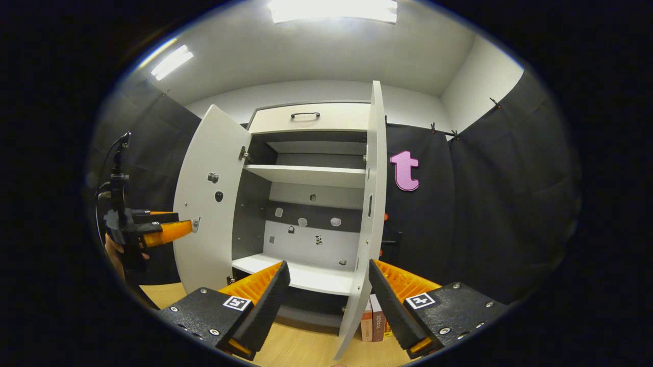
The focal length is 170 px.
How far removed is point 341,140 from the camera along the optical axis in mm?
617

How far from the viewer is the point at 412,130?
1000mm

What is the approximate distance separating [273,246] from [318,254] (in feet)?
0.799

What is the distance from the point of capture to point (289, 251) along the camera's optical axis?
752 millimetres

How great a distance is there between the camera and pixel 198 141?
1.192ft

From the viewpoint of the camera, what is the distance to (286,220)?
31.14 inches

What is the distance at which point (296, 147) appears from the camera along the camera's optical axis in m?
0.742

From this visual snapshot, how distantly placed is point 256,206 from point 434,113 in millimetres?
1871

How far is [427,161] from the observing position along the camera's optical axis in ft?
3.041

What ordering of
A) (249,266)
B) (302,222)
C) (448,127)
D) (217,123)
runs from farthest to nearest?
(448,127) → (302,222) → (249,266) → (217,123)

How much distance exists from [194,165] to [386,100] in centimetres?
172.4

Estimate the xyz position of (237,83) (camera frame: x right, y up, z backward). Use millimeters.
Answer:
(-1346, 1769, -1694)

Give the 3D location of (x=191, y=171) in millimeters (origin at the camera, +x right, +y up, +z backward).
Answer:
(-401, 54, -356)

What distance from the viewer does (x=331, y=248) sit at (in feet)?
2.367

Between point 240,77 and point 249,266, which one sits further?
point 240,77

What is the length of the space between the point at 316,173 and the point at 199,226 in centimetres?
43.5

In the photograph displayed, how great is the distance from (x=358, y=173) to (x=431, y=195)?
0.668 metres

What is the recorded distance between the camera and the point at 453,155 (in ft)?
2.969

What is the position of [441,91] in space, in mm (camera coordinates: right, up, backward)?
(1579, 1518, -1465)

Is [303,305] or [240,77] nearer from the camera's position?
[303,305]

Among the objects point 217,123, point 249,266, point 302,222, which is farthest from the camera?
point 302,222

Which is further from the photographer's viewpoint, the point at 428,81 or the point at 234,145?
the point at 428,81

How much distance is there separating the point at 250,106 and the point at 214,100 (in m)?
1.093
